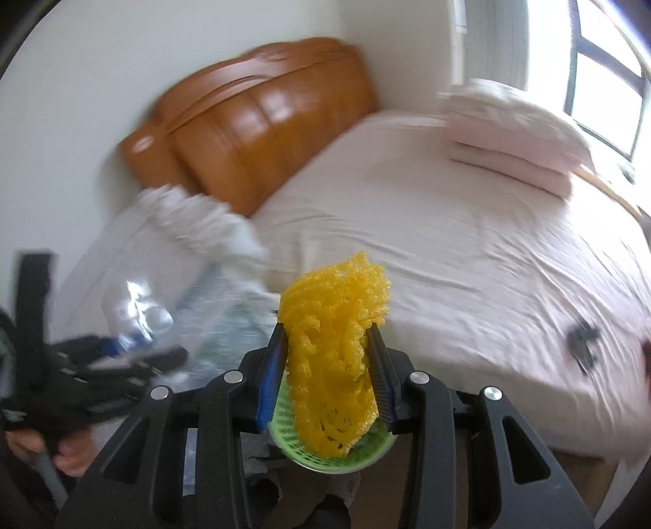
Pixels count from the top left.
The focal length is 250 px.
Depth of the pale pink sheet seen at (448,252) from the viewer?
65.4 centimetres

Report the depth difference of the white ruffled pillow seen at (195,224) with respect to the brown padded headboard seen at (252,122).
-39.1 centimetres

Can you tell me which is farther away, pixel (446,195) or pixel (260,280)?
pixel (446,195)

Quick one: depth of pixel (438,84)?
112.7 centimetres

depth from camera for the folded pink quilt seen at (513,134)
65.4 centimetres

